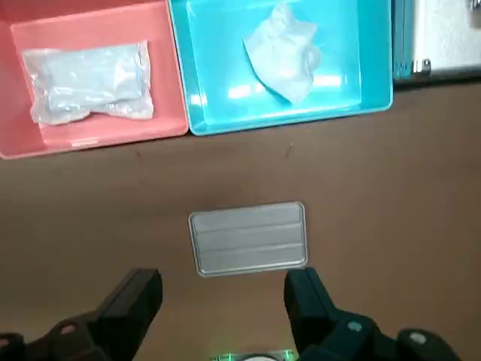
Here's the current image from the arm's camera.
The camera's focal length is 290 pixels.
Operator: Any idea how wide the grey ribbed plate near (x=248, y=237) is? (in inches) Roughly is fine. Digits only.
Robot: 6
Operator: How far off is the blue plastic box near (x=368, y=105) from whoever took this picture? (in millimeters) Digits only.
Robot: 508
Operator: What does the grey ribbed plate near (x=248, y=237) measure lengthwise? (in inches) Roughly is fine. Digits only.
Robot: 9
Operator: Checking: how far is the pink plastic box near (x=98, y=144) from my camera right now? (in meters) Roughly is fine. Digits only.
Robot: 0.49
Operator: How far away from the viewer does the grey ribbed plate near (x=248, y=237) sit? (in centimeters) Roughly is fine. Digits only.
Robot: 61
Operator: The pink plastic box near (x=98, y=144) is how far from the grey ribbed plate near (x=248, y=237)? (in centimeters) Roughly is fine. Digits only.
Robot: 33
